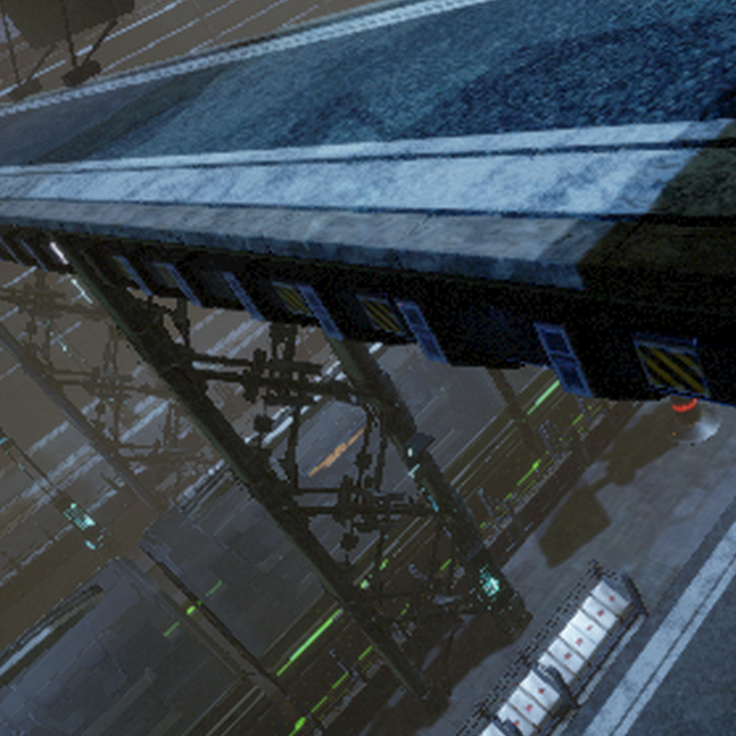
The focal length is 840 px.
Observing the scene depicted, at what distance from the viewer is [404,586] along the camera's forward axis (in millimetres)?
19769

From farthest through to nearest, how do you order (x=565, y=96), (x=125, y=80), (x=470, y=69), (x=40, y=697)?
(x=40, y=697)
(x=125, y=80)
(x=470, y=69)
(x=565, y=96)

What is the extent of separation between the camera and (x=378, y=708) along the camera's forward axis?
58.3 ft

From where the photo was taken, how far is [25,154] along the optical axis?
1346 cm

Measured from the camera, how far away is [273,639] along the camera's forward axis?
1797 cm

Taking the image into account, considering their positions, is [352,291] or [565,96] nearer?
[565,96]

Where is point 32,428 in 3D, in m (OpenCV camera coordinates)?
(-13.53, 2.60, 39.05)

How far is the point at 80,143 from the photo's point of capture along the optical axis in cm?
1180

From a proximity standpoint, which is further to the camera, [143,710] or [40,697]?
[143,710]

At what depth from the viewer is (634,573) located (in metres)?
17.0

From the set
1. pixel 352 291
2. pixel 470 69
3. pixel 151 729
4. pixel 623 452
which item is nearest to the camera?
pixel 470 69

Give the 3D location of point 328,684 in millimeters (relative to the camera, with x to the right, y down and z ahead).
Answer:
(-702, 6996, 19032)

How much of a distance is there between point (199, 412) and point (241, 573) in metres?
6.41

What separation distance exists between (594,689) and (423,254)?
1400 centimetres

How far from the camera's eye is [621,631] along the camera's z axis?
15.9m

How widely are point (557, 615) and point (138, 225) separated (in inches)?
536

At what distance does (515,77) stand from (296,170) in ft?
5.18

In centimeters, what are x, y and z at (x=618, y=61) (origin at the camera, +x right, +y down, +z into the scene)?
(144, -174, 464)

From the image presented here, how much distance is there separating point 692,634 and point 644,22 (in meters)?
13.2

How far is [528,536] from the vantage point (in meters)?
19.5

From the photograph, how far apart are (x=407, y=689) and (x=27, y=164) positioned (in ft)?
38.0

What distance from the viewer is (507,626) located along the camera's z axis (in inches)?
674

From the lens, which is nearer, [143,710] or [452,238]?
[452,238]
